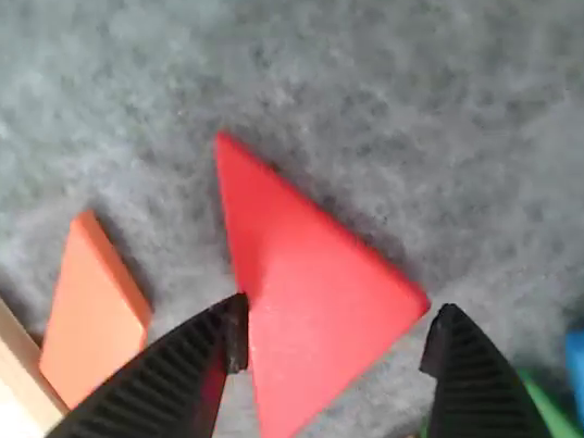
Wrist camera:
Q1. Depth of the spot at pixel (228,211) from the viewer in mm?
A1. Close to 123 mm.

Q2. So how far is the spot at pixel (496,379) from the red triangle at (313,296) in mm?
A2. Best guess: 47 mm.

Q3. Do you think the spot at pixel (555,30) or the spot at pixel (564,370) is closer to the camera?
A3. The spot at pixel (555,30) is closest.

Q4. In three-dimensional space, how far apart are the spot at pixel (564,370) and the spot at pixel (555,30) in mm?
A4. Roughly 90 mm in a straight line.

